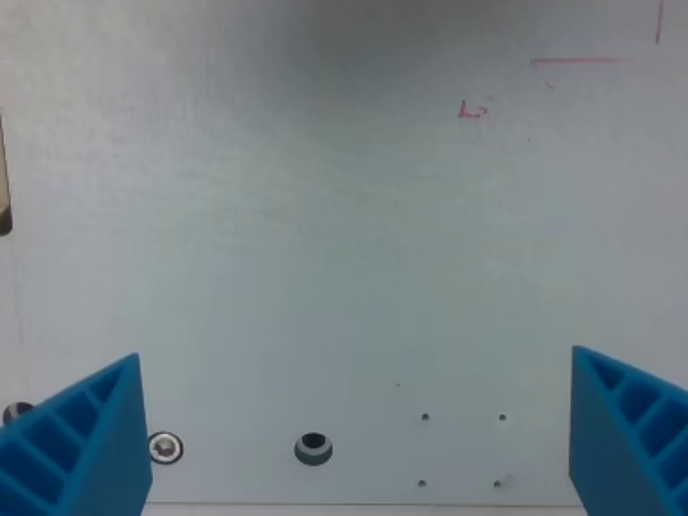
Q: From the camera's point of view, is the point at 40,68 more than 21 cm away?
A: yes
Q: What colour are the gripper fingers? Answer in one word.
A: Blue
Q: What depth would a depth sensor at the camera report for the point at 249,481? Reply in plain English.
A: The range from the camera to the point at 249,481 is 48.8 cm.
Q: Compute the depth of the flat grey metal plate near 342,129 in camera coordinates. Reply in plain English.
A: The flat grey metal plate near 342,129 appears at a camera distance of 43.3 cm.
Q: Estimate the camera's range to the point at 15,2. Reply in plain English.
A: Seen from the camera, the point at 15,2 lies at a depth of 41.5 cm.
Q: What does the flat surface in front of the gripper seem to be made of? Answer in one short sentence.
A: It seems to be made of metal.
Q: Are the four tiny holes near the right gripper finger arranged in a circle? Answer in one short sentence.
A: No, the four tiny holes are arranged roughly in a square.
